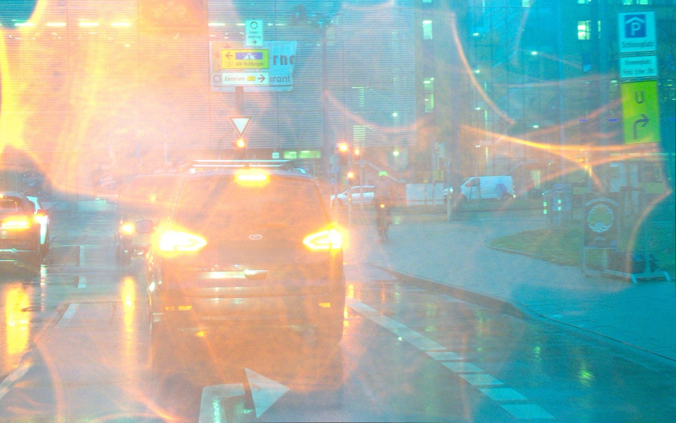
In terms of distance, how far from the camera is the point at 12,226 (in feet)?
73.6

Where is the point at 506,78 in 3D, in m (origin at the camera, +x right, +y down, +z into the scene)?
(2.43, -1.82, 17.21)

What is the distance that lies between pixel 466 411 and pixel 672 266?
1238cm

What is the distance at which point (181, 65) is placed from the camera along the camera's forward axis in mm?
40088

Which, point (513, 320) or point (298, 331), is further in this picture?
point (513, 320)

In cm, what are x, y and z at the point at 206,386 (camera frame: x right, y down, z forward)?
(-113, 155, 1051)

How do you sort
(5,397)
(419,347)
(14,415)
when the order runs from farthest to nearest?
(419,347) > (5,397) > (14,415)

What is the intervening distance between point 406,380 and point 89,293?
2.86 meters

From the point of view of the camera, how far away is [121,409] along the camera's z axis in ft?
33.9

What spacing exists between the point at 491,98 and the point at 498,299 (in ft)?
9.40

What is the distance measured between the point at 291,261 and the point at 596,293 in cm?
764

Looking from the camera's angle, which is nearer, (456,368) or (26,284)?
(456,368)

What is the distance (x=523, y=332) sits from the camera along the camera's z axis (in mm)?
17236

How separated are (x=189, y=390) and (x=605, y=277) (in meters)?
8.39

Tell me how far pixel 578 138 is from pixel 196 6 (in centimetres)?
2477

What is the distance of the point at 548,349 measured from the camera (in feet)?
56.3

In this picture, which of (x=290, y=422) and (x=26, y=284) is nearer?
(x=290, y=422)

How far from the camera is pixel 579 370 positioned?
16.9 metres

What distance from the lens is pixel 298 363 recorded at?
34.8 feet

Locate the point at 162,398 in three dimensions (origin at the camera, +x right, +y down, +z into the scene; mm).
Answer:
(-1492, 1632, 10376)

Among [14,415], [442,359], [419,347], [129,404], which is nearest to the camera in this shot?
[14,415]

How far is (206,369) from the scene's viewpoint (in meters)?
10.5

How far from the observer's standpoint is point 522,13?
17.1 meters
